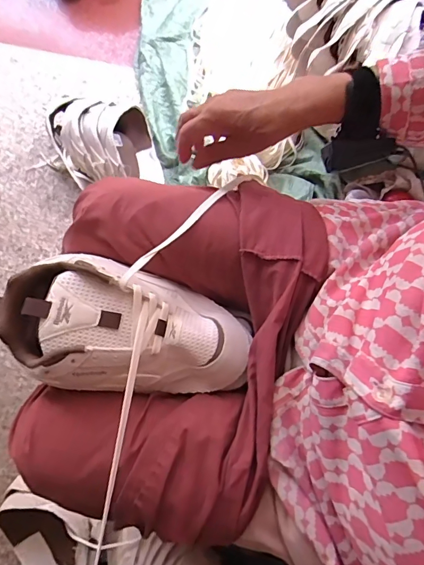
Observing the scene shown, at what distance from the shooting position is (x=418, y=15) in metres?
0.596

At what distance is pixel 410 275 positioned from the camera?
0.278m

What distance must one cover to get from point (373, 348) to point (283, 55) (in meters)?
0.830

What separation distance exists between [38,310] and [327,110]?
1.071ft

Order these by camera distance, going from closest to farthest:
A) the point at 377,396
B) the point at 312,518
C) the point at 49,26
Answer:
the point at 377,396 → the point at 312,518 → the point at 49,26

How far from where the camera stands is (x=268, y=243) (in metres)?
0.402

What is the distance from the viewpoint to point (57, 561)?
2.475 ft

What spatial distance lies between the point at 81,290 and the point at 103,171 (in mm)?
499

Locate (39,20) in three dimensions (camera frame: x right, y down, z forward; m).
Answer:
(-0.449, -0.691, 1.045)

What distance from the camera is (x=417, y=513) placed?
24.0 cm

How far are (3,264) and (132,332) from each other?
0.651 metres

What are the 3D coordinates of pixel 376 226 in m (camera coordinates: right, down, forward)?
(0.177, -0.060, 0.415)

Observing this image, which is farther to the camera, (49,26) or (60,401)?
(49,26)

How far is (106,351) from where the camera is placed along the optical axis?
1.224 ft

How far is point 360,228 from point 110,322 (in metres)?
0.269

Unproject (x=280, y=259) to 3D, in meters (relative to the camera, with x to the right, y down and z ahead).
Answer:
(0.069, -0.024, 0.395)

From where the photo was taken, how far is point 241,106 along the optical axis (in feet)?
1.261

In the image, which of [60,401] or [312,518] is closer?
[312,518]

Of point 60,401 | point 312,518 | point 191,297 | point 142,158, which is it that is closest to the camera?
point 312,518

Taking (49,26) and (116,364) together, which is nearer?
(116,364)

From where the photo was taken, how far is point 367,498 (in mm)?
276

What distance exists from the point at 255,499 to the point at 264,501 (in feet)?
0.040

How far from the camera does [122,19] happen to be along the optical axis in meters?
1.081
